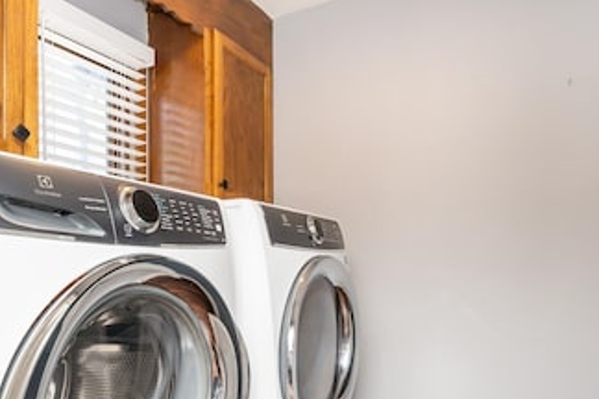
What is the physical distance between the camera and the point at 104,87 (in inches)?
73.4

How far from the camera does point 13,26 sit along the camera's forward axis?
1.25m

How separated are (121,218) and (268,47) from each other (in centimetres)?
179

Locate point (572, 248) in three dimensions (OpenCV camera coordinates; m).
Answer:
(0.98, 0.19, 1.75)

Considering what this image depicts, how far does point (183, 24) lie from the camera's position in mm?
1958

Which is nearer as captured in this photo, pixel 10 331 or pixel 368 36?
pixel 10 331

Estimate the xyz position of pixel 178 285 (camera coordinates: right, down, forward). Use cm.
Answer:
(-24, 17, 91)

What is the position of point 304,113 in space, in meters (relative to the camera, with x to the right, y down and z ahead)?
(0.01, -0.38, 2.34)

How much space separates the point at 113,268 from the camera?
0.77 metres

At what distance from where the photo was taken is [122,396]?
905mm

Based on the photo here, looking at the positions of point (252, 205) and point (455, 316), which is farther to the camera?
point (455, 316)

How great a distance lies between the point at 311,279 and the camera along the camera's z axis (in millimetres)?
1381

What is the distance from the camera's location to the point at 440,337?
1898 millimetres

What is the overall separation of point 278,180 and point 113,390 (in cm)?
156

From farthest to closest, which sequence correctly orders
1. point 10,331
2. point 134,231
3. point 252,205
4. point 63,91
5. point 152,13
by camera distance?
point 152,13, point 63,91, point 252,205, point 134,231, point 10,331

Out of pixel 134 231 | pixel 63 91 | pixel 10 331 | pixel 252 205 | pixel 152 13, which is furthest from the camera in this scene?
pixel 152 13

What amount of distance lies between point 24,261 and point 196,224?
0.40m

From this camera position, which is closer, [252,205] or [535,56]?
[252,205]

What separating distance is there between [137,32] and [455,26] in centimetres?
128

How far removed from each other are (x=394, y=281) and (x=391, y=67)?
0.92 metres

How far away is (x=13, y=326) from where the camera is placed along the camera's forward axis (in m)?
0.62

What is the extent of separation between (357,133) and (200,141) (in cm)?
70

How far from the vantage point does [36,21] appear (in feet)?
4.30
